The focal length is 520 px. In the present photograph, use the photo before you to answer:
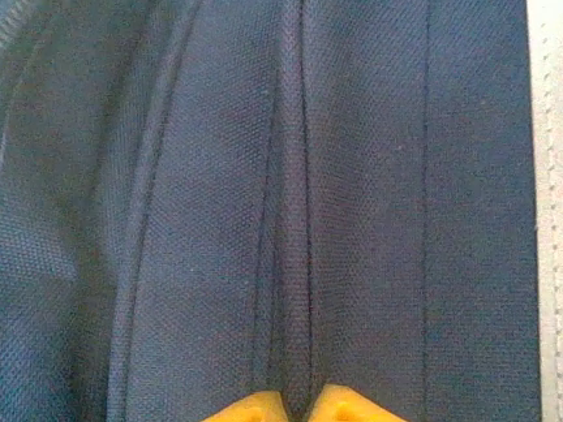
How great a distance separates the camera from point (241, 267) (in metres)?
0.10

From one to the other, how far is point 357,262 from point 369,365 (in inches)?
0.78

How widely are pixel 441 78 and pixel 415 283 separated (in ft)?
0.13

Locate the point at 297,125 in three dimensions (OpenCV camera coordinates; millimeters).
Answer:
(3, -16, 97)

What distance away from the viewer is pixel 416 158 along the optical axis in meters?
0.10

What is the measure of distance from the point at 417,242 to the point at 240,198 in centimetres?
3.6

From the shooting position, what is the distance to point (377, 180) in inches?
4.03

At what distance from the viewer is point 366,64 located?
0.10m

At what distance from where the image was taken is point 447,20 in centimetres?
10.3

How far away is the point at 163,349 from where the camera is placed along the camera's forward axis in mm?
101

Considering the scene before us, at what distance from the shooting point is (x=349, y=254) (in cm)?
10.0

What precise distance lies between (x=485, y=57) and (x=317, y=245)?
4.9cm

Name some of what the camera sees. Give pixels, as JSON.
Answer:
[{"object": "backpack fabric", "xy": [300, 175]}]

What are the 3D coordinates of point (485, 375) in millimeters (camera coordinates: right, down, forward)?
(38, 30, 93)

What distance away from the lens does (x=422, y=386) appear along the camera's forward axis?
9.6 cm
